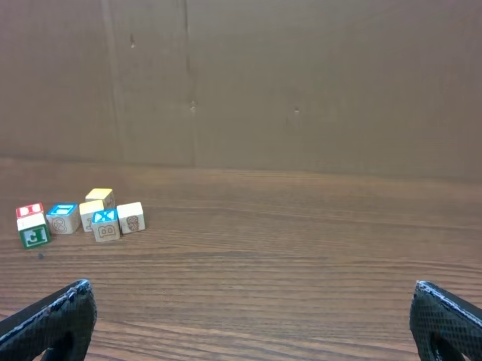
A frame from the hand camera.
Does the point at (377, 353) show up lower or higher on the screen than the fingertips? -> lower
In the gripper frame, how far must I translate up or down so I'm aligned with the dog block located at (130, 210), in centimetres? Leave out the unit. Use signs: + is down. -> 15.0
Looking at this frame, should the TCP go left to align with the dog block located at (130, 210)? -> yep
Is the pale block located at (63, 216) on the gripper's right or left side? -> left
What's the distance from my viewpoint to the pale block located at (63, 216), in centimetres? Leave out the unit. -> 42.6
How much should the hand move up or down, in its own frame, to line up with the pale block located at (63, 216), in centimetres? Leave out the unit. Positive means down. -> 15.0
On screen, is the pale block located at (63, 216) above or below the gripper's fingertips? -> above
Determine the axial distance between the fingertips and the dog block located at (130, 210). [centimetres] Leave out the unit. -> 31.1
